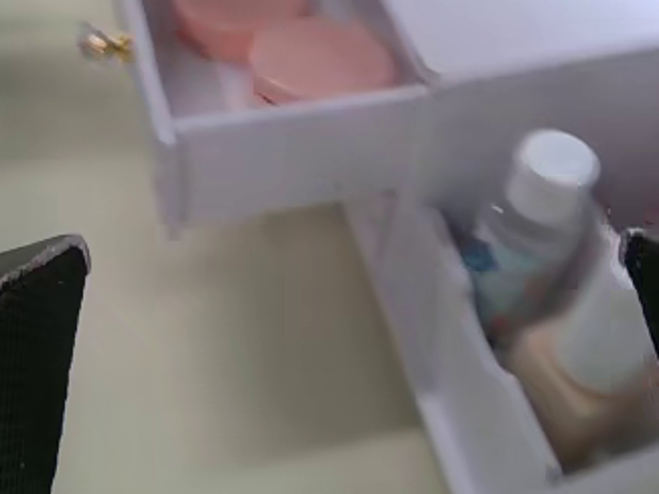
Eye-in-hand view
- How far is point (404, 193) from where the picture was taken?
- 29.0 cm
- Which sits in front relative to the camera, point (329, 256) or point (357, 39)?
- point (357, 39)
- Need depth of point (234, 171) from the camera.
- 25.2 cm
- distance from camera to point (59, 365)?
- 8.9 cm
- From where this photo was taken, how far away is point (422, 150)?
- 27.0 cm
- Estimate the camera's range to point (309, 57).
- 28.9 cm
